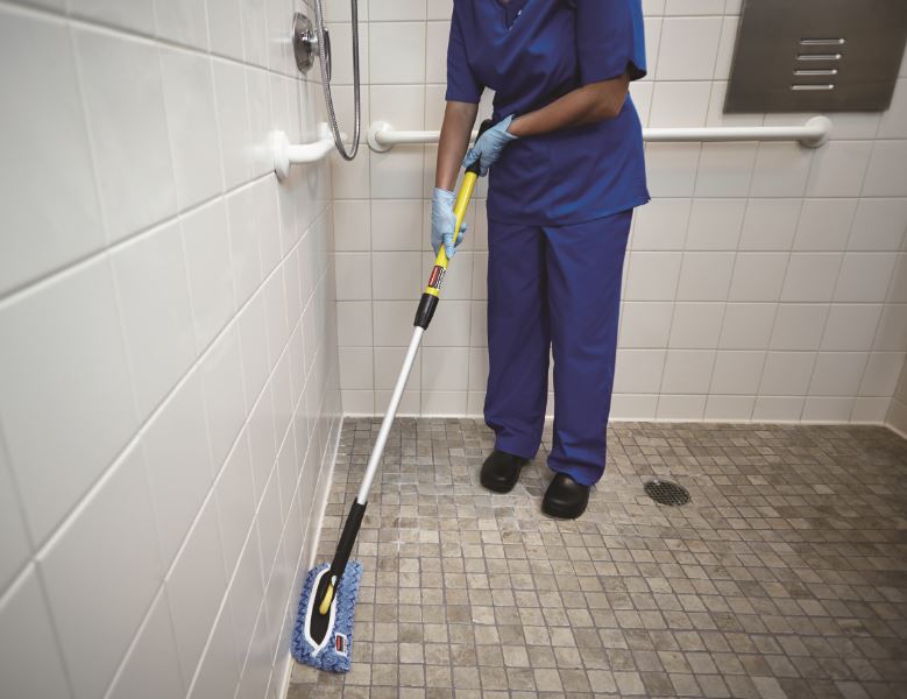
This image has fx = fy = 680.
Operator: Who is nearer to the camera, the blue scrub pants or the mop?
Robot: the mop
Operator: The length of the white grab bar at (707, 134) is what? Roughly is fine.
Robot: 115 cm
